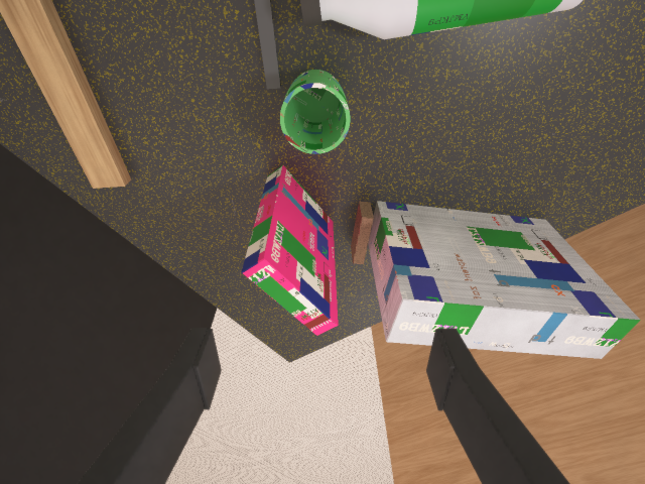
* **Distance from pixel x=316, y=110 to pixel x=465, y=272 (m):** 0.198
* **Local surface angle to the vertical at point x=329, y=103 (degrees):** 90
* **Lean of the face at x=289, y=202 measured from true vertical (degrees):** 0
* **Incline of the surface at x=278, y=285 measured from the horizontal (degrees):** 0
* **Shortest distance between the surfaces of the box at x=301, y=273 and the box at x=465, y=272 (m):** 0.045
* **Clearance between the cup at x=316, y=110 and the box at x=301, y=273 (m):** 0.047
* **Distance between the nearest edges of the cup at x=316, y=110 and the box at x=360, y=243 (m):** 0.091
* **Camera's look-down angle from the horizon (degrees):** 53
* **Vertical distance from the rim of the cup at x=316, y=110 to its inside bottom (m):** 0.062
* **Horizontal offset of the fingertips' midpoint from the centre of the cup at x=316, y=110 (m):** 0.030
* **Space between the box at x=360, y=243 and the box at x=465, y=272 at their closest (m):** 0.006
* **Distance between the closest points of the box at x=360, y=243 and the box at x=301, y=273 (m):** 0.026
